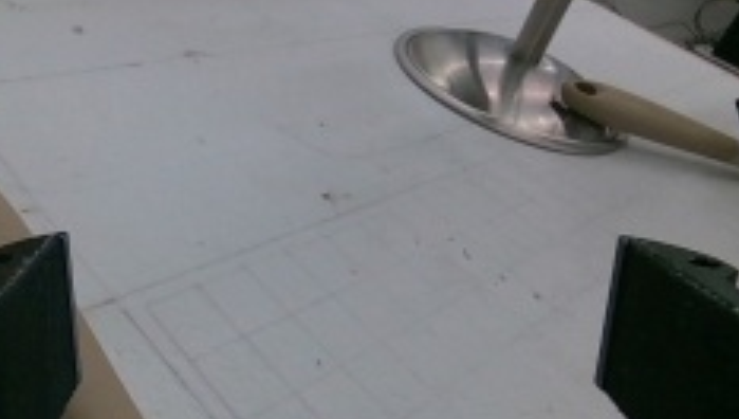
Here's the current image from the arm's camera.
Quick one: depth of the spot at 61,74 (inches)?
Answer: Maybe 11.2 inches.
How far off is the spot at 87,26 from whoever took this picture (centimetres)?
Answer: 32.7 centimetres, roughly.
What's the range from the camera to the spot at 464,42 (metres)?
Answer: The depth is 0.456 metres.
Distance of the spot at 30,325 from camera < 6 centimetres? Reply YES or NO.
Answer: NO
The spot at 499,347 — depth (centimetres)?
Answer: Depth: 24.1 centimetres.
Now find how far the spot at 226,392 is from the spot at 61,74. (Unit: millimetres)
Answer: About 175 millimetres apart.
